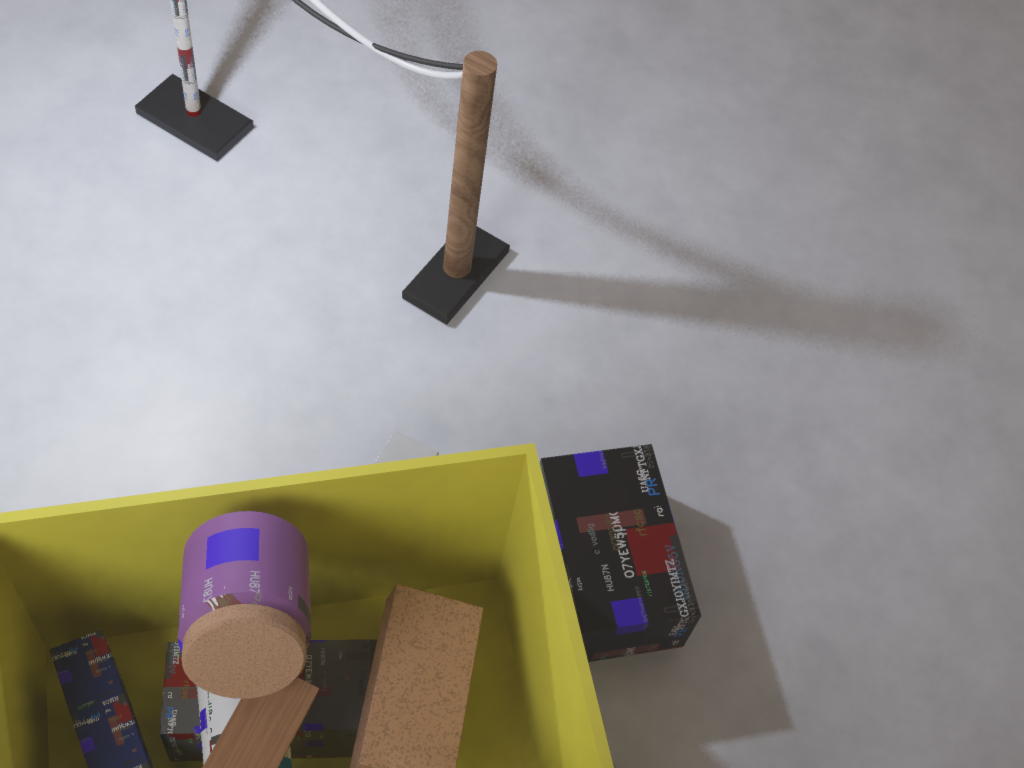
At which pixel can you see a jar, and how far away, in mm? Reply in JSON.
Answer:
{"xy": [245, 605], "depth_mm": 825}

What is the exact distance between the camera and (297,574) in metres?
0.87

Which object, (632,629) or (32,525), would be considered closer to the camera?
(32,525)

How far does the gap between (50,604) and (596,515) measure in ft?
1.40

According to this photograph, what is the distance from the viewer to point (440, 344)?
1.25m

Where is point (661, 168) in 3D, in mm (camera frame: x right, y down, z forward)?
(155, -224, 1392)

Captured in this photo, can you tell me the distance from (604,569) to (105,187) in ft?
2.05

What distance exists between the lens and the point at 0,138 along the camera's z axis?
132.2cm

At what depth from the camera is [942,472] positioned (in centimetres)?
123.0

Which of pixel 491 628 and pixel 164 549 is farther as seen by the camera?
pixel 491 628

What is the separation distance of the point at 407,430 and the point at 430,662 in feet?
0.92

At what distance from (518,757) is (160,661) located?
0.959 feet

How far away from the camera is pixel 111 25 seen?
141.8 centimetres

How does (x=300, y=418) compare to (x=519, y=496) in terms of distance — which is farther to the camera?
(x=300, y=418)

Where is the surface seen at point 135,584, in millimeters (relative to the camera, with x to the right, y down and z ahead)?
(-279, 149, 993)

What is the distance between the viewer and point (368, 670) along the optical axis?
3.278 feet

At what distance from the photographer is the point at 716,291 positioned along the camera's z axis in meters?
1.31

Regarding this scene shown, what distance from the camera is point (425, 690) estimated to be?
95.6cm
